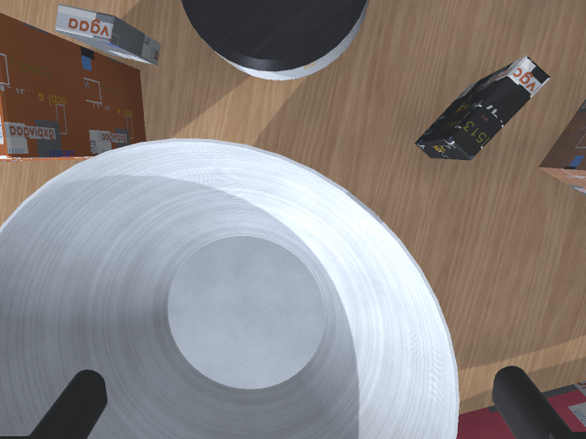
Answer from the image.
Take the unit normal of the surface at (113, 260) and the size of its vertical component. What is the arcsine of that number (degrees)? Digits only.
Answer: 34
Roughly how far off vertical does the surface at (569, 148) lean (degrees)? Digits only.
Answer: 0
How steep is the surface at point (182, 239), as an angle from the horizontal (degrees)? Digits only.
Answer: 47
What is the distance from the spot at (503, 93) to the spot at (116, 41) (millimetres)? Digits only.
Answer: 153
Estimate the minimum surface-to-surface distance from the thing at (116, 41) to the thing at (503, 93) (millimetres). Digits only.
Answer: 136
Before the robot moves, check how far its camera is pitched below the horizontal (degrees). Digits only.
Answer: 80
